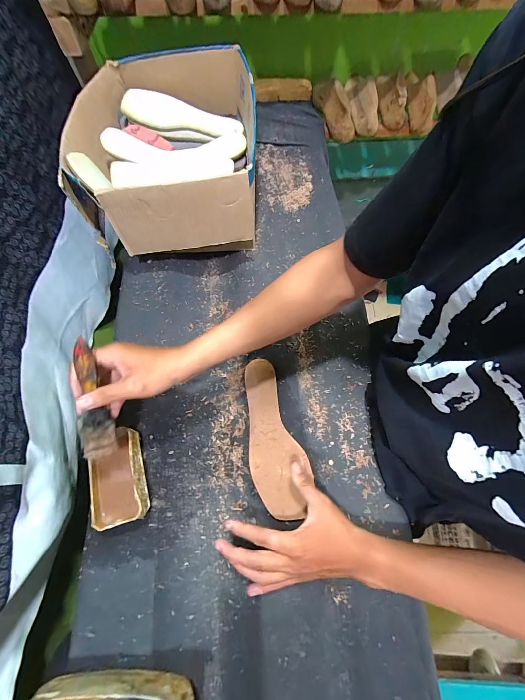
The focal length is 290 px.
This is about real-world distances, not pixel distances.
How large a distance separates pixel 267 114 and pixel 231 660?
3.544ft

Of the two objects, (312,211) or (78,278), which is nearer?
(312,211)

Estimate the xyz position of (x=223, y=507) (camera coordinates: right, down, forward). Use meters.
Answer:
(-0.060, 0.242, 0.445)

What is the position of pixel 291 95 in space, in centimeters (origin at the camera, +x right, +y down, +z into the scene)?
(7.8, -68.7, 78.3)

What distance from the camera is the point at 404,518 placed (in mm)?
425

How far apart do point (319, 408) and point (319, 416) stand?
1.2cm

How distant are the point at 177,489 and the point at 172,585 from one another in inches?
4.77

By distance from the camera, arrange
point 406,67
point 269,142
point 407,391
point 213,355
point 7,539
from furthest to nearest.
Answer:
point 406,67
point 269,142
point 7,539
point 213,355
point 407,391

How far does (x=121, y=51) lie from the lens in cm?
93.2

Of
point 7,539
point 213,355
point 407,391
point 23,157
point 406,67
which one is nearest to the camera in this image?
point 407,391

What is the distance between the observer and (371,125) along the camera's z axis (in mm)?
740

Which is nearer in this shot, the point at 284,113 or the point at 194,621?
the point at 194,621

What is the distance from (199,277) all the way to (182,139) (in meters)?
0.288

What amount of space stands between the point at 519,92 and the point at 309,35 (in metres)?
0.965

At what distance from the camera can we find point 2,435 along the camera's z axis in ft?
1.467

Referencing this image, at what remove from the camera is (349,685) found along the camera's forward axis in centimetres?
36.0

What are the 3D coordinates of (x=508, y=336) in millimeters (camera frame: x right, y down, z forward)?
(174, -10, 206)

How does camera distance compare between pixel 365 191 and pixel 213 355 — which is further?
pixel 365 191

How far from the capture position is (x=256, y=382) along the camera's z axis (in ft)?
1.584

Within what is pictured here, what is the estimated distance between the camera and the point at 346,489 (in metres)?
0.441

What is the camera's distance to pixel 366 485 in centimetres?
43.9

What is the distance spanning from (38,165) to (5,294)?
28.4 centimetres

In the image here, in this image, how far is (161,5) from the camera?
529 millimetres
